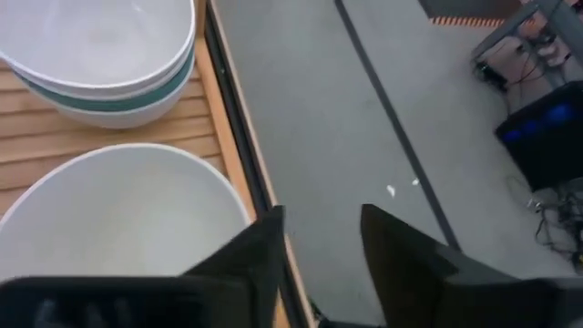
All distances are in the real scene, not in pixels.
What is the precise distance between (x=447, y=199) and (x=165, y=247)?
1611 mm

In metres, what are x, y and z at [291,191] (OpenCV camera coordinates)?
(-0.005, 0.117, 1.297)

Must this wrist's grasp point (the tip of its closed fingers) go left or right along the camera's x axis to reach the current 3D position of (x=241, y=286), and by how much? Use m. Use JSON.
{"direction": "left", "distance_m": 0.020}

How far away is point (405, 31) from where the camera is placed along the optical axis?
2.009m

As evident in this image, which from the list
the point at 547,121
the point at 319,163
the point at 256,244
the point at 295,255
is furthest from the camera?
the point at 547,121

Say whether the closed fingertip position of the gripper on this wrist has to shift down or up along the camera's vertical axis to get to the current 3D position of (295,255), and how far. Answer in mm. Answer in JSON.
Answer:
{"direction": "down", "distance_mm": 347}

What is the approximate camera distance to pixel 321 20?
5.914 feet

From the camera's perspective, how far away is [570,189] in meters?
1.763

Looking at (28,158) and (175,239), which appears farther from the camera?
(28,158)

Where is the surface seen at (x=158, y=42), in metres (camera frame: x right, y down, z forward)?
(-0.125, -0.114, 0.269)

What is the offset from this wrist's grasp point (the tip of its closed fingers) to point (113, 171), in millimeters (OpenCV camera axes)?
(-130, -14, 84)

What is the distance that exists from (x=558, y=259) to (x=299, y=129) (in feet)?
5.274

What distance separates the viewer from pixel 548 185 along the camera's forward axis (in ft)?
5.565

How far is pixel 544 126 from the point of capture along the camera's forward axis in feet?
5.307

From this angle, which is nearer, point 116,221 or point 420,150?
point 116,221

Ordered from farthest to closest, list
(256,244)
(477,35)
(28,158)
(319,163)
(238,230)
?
1. (477,35)
2. (319,163)
3. (28,158)
4. (238,230)
5. (256,244)

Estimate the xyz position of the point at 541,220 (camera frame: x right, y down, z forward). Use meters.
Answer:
(1.447, 0.319, 1.689)

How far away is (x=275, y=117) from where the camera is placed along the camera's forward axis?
1.433 metres

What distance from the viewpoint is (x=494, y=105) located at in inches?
78.08

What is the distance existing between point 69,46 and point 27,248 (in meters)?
0.186

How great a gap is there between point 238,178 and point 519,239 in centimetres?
184.6

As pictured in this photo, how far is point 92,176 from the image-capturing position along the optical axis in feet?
0.615

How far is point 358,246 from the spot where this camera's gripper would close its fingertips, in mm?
1263

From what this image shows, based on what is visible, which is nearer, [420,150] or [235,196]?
[235,196]

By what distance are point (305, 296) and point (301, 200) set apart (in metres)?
0.989

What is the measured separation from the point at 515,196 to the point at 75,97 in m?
2.098

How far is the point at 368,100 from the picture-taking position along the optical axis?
5.485 ft
